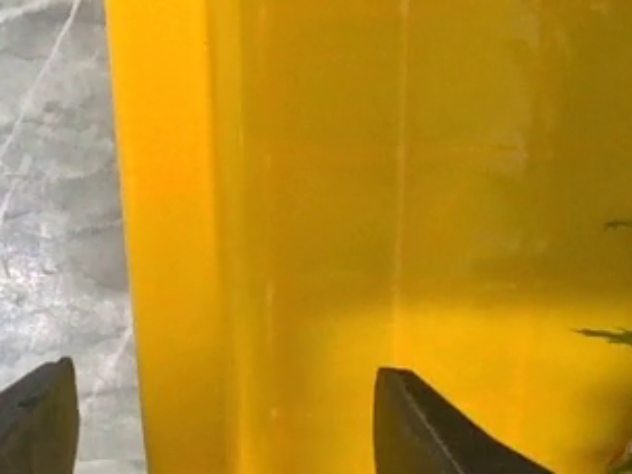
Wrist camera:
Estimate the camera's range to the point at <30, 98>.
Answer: 168 mm
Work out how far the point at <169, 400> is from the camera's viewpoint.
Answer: 121 mm
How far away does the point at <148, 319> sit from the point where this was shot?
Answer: 117 mm
